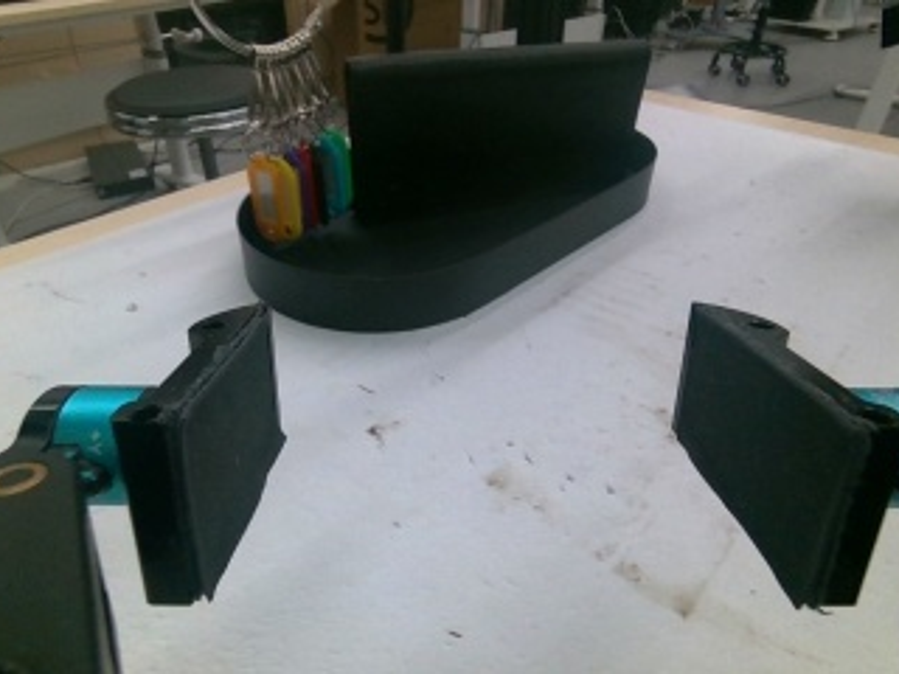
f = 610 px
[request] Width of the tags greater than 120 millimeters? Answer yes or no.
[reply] no
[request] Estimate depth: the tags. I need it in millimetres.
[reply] 319 millimeters
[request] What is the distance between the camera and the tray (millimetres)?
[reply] 276 millimeters
